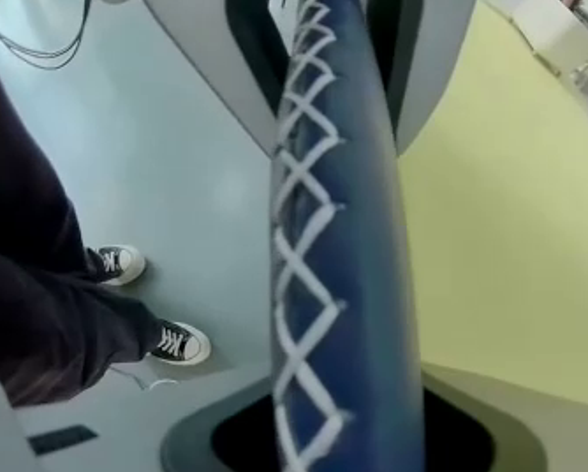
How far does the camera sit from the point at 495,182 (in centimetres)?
18.6

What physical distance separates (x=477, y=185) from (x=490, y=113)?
0.378ft

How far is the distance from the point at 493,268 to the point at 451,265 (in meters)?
0.04

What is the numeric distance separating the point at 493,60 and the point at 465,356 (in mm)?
397

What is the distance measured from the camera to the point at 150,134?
0.95 m

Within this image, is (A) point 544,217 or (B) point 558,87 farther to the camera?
(B) point 558,87

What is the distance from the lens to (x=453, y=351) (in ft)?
0.45

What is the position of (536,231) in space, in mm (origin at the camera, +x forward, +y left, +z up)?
(182, -220, 3)

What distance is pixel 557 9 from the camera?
273 millimetres

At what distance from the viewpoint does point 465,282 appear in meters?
0.15

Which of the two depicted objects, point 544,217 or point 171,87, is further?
point 171,87

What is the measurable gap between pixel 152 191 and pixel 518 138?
0.98 metres

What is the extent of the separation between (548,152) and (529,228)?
0.510 feet

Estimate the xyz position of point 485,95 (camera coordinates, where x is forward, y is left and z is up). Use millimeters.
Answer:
(226, -206, 161)

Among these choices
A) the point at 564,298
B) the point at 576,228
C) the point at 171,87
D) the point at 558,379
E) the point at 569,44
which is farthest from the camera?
the point at 171,87

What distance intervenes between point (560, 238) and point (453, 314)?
0.19 m

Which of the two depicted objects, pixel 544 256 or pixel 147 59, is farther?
pixel 147 59

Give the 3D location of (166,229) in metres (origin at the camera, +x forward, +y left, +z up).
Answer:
(0.877, 0.421, 0.018)

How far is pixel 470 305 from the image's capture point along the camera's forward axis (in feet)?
0.48

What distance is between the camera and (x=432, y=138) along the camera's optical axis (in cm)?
18.3

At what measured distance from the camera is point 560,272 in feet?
0.57

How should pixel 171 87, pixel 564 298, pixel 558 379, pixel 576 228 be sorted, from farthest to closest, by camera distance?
pixel 171 87
pixel 576 228
pixel 564 298
pixel 558 379

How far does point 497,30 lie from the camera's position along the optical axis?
12.63 inches
